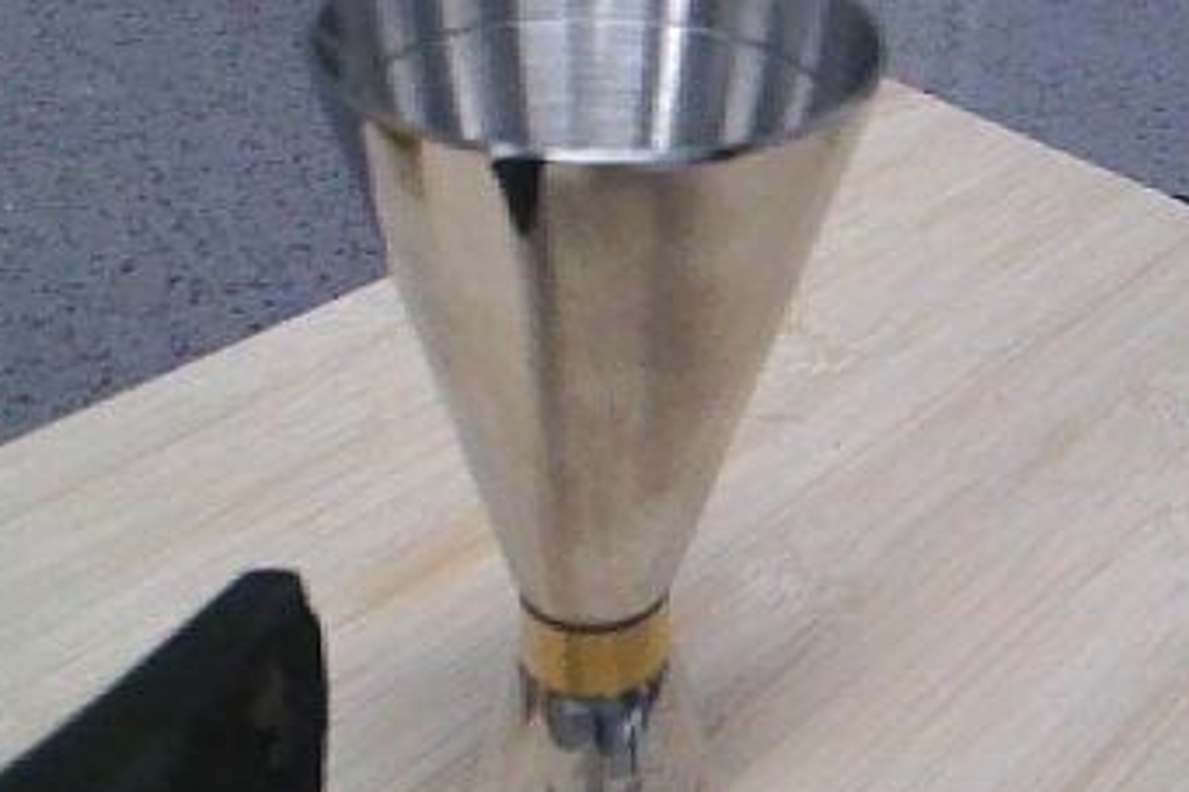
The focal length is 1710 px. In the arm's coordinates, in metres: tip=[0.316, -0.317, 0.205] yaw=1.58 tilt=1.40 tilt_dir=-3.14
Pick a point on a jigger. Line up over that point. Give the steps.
Jigger: at (597, 490)
Where the gripper would land: below the picture
Error right in the picture ≈ -0.015 m
Error up in the picture ≈ 0.030 m
Picture right, in the arm's axes = (cos(yaw), sin(yaw)) = (cos(1.58), sin(1.58)) = (-0.009, 1.000)
Picture up, in the arm's axes = (-sin(yaw), cos(yaw)) = (-1.000, -0.009)
Move = error right × picture right + error up × picture up = -0.015 × (-0.009, 1.000) + 0.030 × (-1.000, -0.009) = (-0.030, -0.015) m
New position = tip + move = (0.316, -0.317) + (-0.030, -0.015) = (0.286, -0.332) m
Length of the move = √((-0.030)² + (-0.015)²) = 0.034 m
Already lined up (within 0.02 m)? 0.034 ≥ 0.02, so no
